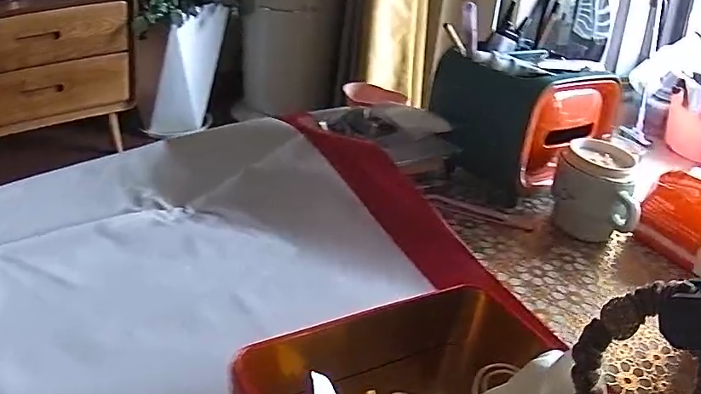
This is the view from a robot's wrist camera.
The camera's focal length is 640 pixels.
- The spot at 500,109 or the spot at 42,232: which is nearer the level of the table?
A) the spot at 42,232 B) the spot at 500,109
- A) the spot at 42,232
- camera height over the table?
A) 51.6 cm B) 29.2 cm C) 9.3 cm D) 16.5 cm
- B) 29.2 cm
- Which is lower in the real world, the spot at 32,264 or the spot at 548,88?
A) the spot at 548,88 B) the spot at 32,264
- B) the spot at 32,264
